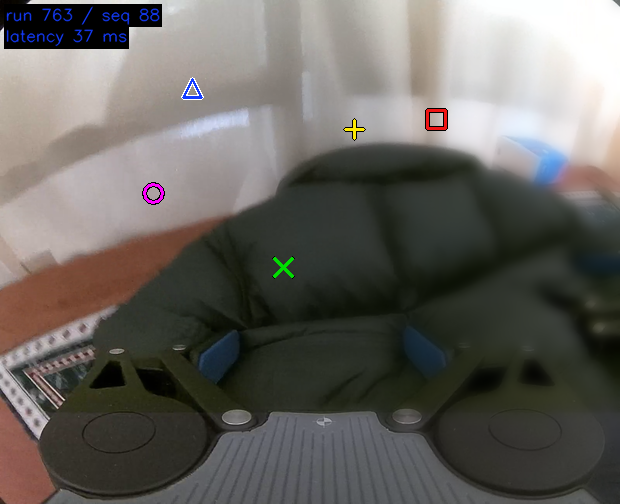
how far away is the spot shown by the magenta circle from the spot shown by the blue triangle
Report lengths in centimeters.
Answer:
Approximately 12.3 cm.
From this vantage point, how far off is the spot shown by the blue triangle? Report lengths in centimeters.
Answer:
Approximately 22.2 cm.
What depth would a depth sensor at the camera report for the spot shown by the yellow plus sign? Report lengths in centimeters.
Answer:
Approximately 30.9 cm.
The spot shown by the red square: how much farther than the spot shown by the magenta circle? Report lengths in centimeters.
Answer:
Approximately 4.8 cm.
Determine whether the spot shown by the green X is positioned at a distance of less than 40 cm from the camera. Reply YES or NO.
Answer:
YES.
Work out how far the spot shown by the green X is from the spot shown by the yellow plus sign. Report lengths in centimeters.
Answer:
Approximately 22.6 cm.
